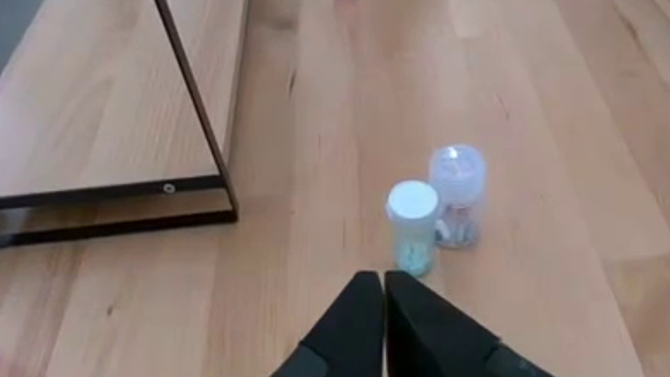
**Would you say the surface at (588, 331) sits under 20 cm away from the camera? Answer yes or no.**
No.

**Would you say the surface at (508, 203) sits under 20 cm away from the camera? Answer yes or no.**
No.

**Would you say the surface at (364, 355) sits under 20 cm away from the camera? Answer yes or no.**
Yes.

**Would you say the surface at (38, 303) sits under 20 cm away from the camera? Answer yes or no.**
No.

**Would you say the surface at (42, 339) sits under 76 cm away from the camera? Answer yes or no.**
Yes.

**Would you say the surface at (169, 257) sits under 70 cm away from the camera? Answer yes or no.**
Yes.

